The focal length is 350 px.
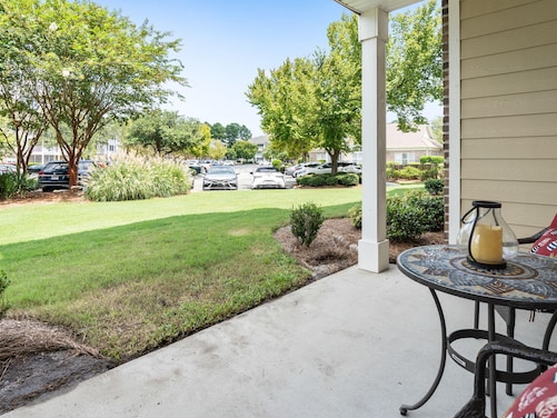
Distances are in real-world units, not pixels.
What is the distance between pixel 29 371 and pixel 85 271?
6.18 feet

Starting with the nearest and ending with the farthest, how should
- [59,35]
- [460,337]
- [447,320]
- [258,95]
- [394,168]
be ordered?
[460,337], [447,320], [59,35], [258,95], [394,168]

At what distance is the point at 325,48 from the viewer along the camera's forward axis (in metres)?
14.0

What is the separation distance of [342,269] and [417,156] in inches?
1081

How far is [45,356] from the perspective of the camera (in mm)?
2187

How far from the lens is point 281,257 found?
14.0 ft

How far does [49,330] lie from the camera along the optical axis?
98.3 inches

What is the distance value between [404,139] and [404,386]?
2985 centimetres

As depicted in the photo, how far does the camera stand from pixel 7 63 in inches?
336

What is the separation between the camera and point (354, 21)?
41.7 feet

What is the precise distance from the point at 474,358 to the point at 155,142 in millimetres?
22377

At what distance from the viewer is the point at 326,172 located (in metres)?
17.5

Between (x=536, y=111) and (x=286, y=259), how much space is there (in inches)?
111

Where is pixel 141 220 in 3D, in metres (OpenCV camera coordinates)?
(-2.53, 0.22, 6.54)

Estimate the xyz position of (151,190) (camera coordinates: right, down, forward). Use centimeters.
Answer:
(-347, -50, 966)

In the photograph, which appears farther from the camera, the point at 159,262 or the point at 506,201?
the point at 159,262

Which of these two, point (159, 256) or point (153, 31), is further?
point (153, 31)

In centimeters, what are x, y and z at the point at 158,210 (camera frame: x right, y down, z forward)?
(-260, 4, 764)

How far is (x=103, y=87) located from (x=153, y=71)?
149 centimetres

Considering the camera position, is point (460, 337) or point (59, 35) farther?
point (59, 35)

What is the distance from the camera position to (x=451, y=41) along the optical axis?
331cm

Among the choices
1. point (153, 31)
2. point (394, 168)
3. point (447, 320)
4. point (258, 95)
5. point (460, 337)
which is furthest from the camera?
point (394, 168)

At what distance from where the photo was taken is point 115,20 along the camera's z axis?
9861mm
